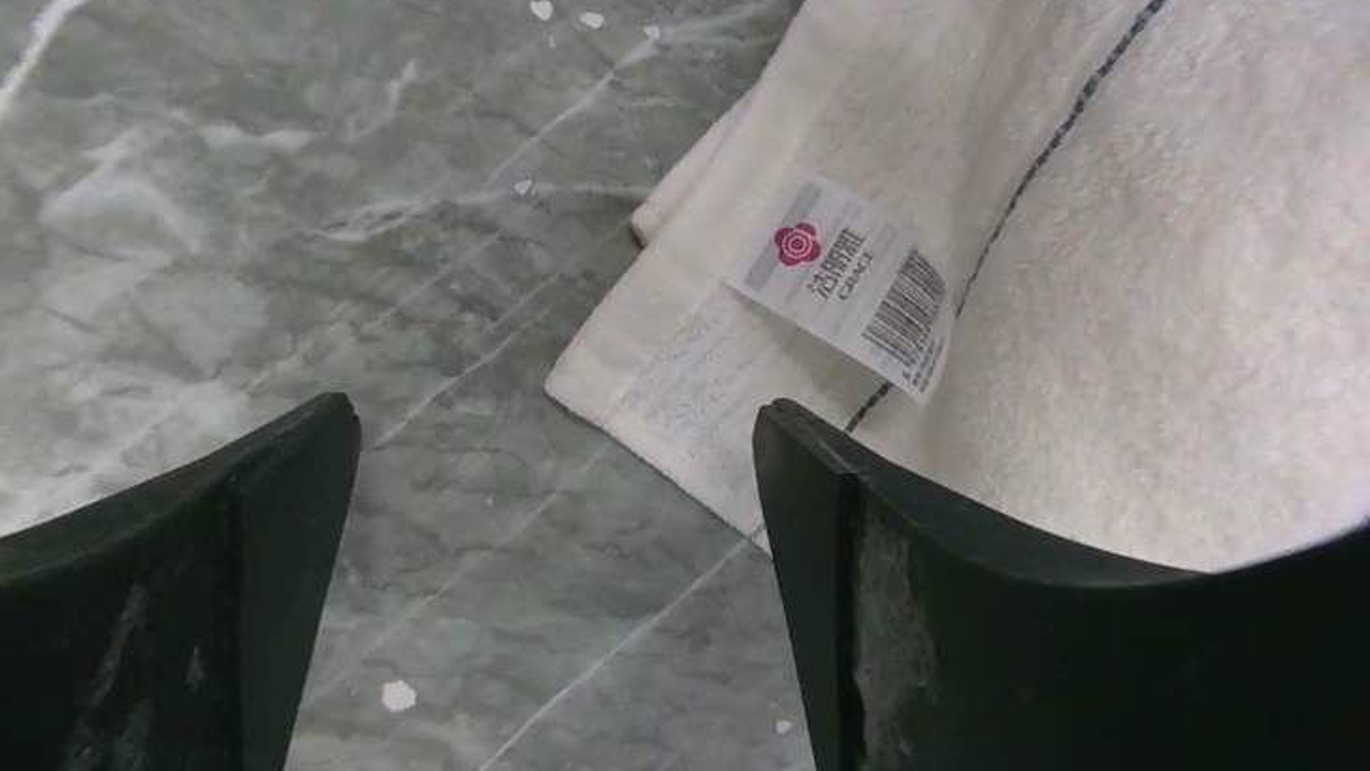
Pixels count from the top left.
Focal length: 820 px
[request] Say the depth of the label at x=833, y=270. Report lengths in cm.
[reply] ~17 centimeters
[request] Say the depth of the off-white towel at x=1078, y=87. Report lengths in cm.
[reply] ~14 centimeters
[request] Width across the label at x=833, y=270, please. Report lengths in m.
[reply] ~0.03 meters
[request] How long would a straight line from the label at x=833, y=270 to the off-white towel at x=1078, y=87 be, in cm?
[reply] ~5 centimeters
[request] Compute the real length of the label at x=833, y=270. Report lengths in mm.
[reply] ~44 millimeters
